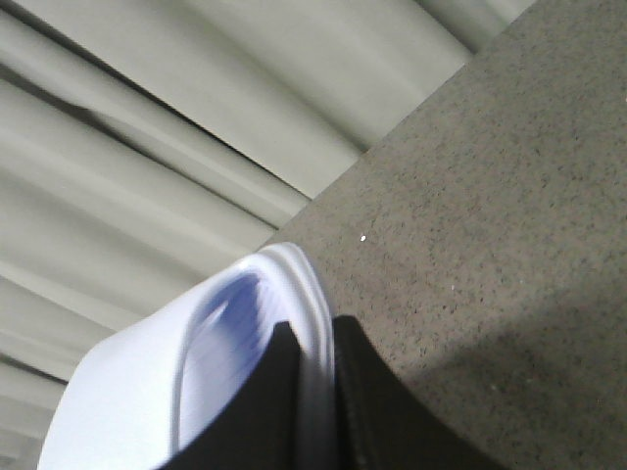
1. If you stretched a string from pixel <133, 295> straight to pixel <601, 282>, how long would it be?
26.5 inches
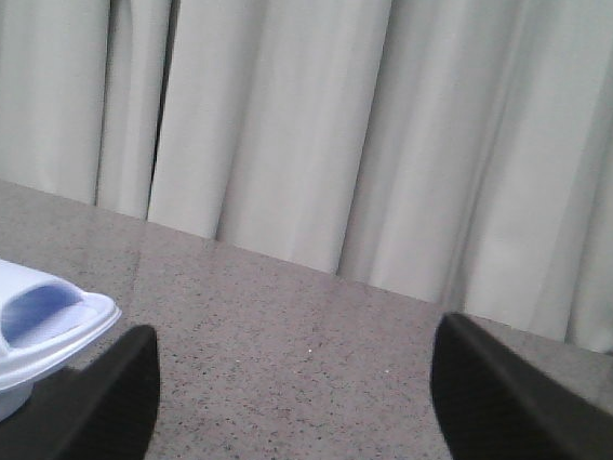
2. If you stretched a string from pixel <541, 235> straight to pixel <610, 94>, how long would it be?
6.9 inches
